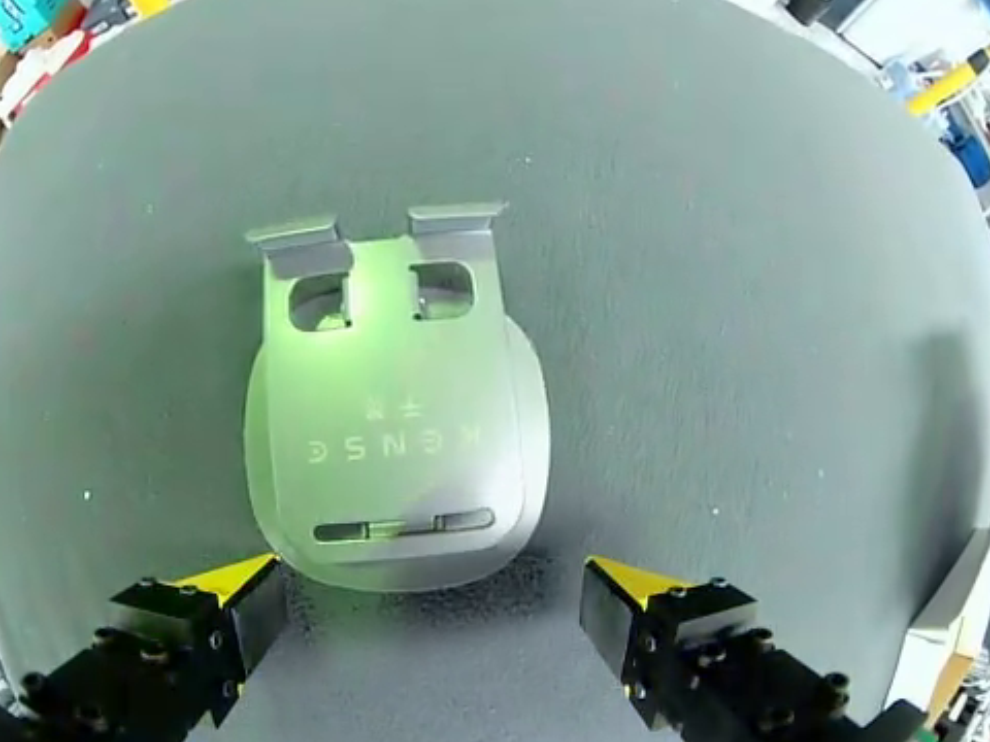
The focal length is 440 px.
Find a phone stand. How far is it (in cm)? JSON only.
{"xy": [392, 431], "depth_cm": 9.7}
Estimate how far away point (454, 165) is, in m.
0.122
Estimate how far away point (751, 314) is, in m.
0.123
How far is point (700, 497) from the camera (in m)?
0.118
